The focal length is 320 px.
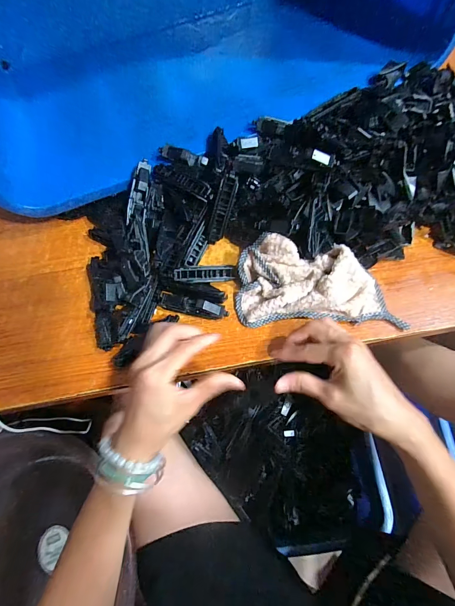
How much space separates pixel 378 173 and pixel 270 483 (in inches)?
20.83

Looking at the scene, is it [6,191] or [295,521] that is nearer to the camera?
[6,191]

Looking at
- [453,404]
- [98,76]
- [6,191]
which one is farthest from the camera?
[98,76]

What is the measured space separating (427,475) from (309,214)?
10.60 inches

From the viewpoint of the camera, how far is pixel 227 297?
1.231 ft

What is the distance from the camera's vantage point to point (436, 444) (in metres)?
0.264

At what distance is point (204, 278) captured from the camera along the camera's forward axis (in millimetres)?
373

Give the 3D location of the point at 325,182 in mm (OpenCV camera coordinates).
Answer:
(112, -138, 363)

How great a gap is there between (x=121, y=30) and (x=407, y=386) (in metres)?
0.709

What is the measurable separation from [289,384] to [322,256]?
15.5 centimetres

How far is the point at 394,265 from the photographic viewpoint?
0.387 metres

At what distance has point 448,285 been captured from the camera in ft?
1.241

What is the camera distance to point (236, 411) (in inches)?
24.69

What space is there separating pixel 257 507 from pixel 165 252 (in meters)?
0.476

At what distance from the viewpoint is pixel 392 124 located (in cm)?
38.1

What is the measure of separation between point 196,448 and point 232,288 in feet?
1.237

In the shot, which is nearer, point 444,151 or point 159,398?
point 159,398

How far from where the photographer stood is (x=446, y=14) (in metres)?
0.402

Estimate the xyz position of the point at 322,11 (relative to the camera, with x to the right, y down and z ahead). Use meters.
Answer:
(0.152, -0.469, 0.513)

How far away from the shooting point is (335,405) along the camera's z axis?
27.8 cm

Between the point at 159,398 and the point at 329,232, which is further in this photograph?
the point at 329,232

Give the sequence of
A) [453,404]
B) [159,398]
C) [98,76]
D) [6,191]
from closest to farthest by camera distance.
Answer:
[159,398] < [6,191] < [453,404] < [98,76]

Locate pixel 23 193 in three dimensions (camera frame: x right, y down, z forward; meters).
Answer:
(-0.233, -0.125, 0.364)
